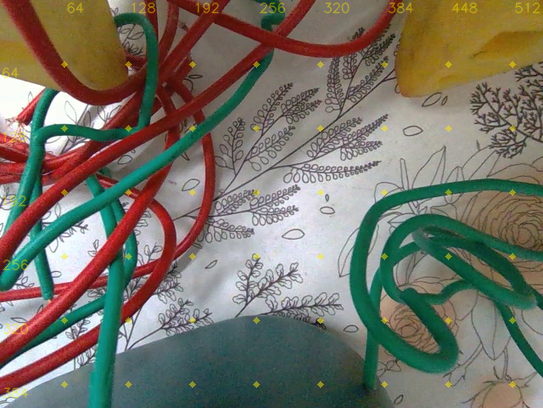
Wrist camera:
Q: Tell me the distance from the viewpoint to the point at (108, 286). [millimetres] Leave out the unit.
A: 69
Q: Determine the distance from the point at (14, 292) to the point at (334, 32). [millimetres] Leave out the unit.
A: 139
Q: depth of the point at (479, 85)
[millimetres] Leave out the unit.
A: 94
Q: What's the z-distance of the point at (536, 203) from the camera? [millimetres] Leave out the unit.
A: 97
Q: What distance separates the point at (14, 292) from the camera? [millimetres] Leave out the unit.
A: 117
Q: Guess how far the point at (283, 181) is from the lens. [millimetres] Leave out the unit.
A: 104
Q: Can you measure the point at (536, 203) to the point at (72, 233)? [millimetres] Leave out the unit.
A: 149
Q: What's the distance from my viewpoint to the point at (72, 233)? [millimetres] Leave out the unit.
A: 114
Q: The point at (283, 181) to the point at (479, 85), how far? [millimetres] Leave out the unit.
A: 63
